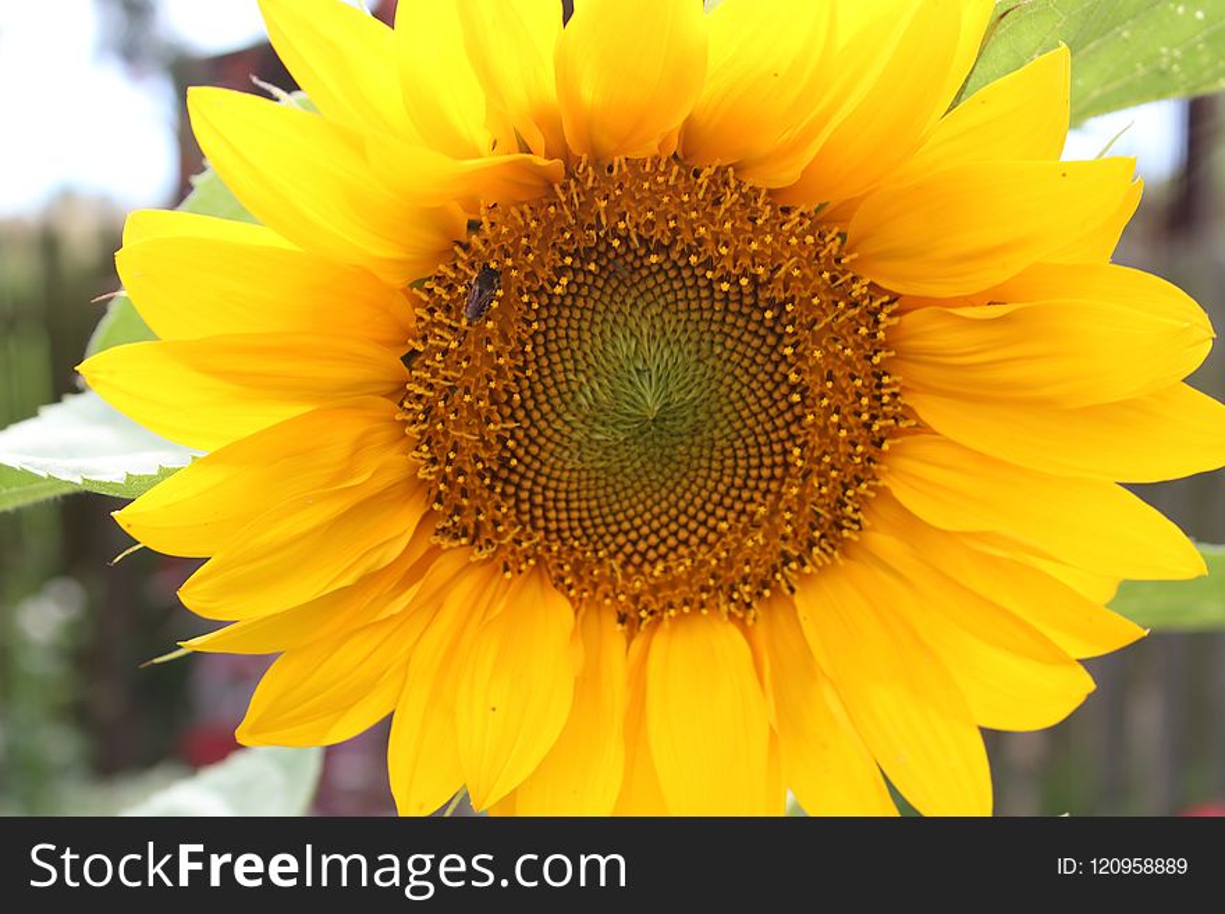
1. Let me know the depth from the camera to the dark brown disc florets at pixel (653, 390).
39.0cm.
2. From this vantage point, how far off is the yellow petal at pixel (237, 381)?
35.6cm.
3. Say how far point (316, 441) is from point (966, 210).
14.1cm.
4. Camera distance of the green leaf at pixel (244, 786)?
51.9cm.
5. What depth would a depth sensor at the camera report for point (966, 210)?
35.4cm.
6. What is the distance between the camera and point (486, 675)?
38.8cm.
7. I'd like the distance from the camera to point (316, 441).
36.9cm.
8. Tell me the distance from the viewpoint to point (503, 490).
40.3cm.
